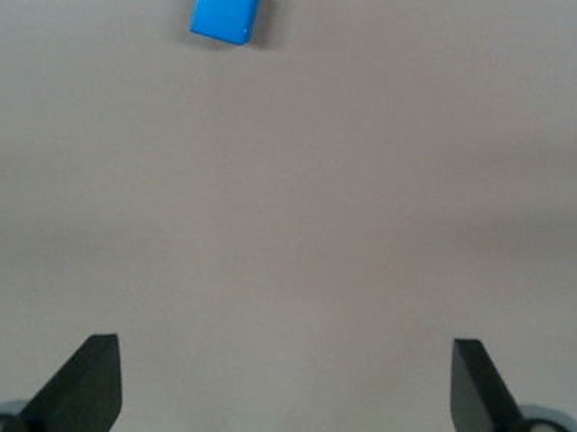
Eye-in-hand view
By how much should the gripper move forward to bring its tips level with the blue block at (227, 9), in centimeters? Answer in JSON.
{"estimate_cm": 35.9}
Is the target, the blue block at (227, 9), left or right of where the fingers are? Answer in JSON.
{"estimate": "left"}
